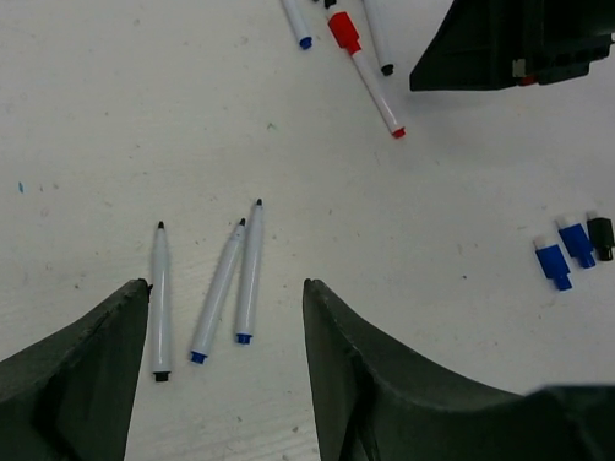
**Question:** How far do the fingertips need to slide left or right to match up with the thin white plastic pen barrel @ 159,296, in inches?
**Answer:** 1.8 left

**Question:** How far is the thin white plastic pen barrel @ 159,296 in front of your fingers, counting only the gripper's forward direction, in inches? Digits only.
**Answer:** 2.4

